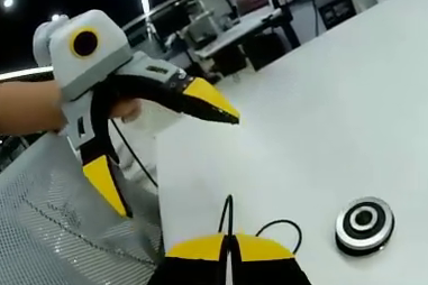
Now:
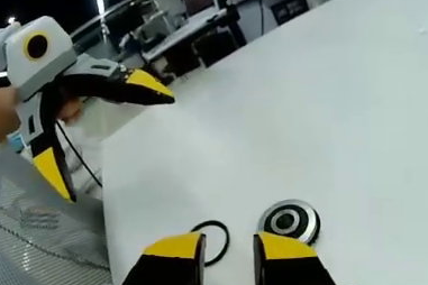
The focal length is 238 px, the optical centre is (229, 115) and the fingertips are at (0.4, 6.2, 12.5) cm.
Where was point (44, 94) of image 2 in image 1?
[95, 94]
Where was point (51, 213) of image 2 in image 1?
[101, 208]
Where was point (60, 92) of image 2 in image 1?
[112, 92]
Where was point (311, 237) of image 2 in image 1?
[385, 238]
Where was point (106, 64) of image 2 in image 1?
[163, 67]
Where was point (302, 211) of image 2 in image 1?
[380, 209]
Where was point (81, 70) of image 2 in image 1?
[135, 70]
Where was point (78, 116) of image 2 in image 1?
[134, 115]
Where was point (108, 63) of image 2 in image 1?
[166, 65]
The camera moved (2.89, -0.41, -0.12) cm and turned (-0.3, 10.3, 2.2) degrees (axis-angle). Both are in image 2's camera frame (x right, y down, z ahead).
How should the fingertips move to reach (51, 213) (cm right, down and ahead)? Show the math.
In image 1: (101, 208)
Lens distortion: too large to triangulate
Depth ≈ 21.4 cm
Right of the camera ≈ -22.0 cm
Down from the camera ≈ 12.2 cm
Offset = (right, down, depth) − fingertips = (-22.0, 12.2, 21.4) − (0.4, 6.2, 12.5) = (-22.4, 6.0, 8.9) cm
Between the fingers? no
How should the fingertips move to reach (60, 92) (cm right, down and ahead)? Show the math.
In image 1: (112, 92)
Lens distortion: too large to triangulate
Depth ≈ 20.8 cm
Right of the camera ≈ -18.2 cm
Down from the camera ≈ -2.4 cm
Offset = (right, down, depth) − fingertips = (-18.2, -2.4, 20.8) − (0.4, 6.2, 12.5) = (-18.6, -8.6, 8.3) cm
Between the fingers? no
